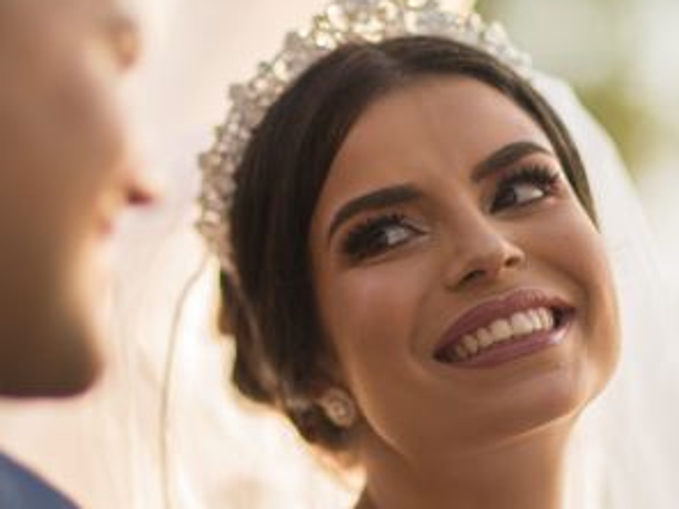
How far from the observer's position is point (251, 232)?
2.53m

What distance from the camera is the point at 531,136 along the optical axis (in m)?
2.41

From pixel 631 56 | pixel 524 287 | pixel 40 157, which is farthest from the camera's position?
pixel 631 56

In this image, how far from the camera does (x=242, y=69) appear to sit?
2.61 meters

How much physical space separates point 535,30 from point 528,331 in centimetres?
553

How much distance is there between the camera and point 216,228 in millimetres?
2595

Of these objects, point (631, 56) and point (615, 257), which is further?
point (631, 56)

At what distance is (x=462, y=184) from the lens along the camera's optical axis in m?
2.34

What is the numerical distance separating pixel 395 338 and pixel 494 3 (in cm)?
554

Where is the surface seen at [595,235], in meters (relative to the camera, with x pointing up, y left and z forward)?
(0.02, -0.32, 2.38)

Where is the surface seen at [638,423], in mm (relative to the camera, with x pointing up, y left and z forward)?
(-253, -450, 2867)

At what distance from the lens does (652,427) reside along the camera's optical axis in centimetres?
287

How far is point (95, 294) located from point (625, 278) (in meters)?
1.69

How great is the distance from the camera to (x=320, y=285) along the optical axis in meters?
2.45

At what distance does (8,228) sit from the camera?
1179mm

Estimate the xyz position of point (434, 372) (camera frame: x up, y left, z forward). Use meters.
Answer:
(-0.14, -0.11, 2.28)

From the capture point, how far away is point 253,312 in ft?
8.29

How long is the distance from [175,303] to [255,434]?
0.73 ft

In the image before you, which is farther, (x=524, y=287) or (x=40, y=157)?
(x=524, y=287)

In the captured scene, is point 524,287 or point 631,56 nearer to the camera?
point 524,287

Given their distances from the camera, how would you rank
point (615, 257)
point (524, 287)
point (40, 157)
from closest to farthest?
point (40, 157), point (524, 287), point (615, 257)

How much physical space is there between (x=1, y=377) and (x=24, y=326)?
0.13 ft

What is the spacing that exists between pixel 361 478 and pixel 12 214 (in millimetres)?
1598
